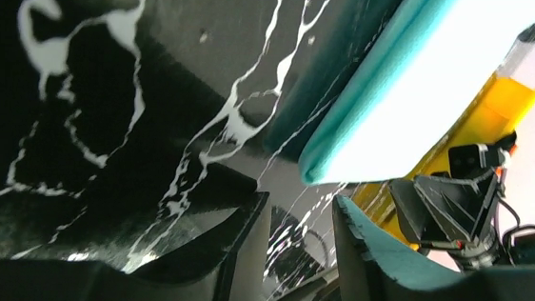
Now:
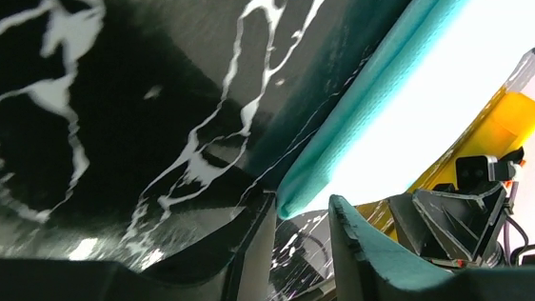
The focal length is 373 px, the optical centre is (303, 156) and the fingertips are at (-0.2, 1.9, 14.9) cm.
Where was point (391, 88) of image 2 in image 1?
[406, 55]
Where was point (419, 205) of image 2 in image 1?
[420, 189]
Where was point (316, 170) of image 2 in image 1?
[335, 138]
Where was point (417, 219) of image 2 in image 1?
[418, 204]
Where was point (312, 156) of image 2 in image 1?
[333, 123]
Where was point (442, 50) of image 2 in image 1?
[455, 15]
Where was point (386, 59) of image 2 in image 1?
[404, 24]
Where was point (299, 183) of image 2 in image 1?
[321, 150]
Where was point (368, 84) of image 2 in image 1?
[386, 49]
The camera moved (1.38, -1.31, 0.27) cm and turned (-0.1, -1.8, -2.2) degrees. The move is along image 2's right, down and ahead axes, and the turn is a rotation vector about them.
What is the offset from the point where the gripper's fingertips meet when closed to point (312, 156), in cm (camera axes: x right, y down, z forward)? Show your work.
Same point in image 1: (333, 123)
Lens distortion: small
Corrected for the turn = (333, 123) rotated by (0.1, 1.8, 2.2) degrees = (346, 124)
Disparity in x = 346 - 312 = 34 px
Pixels from centre = 346 - 303 = 43 px
Depth = (focal length * move right - pixels from centre * move ahead) / disparity = (373 * 1.38 - 43 * 0.27) / 34 = (514.74 - 11.61) / 34 = 503.13 / 34 = 14.8 cm
Right of the camera = (x - centre x) * depth / focal length = (312 - 303) * 14.8 / 373 = 0.4 cm
Down from the camera = (y - centre y) * depth / focal length = (156 - 156) * 14.8 / 373 = 0.0 cm
From the fingertips = (right, down, depth) - fingertips = (0.4, 0.0, 14.8) - (-0.2, 1.9, 14.9) = (0.6, -1.9, -0.1) cm
Between the fingers? maybe
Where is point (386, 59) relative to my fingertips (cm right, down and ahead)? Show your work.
Same point in image 1: (404, 24)
Lens distortion: small
Corrected for the turn = (404, 24) rotated by (0.1, 1.8, 2.2) degrees = (422, 26)
Disparity in x = 422 - 386 = 36 px
Pixels from centre = 422 - 303 = 119 px
Depth = (focal length * move right - pixels from centre * move ahead) / disparity = (373 * 1.38 - 119 * 0.27) / 36 = (514.74 - 32.13) / 36 = 482.61 / 36 = 13.4 cm
Right of the camera = (x - centre x) * depth / focal length = (386 - 303) * 13.4 / 373 = 3.0 cm
Down from the camera = (y - centre y) * depth / focal length = (59 - 156) * 13.4 / 373 = -3.5 cm
From the fingertips = (right, down, depth) - fingertips = (3.0, -3.5, 13.4) - (-0.2, 1.9, 14.9) = (3.2, -5.4, -1.5) cm
Between the fingers? no
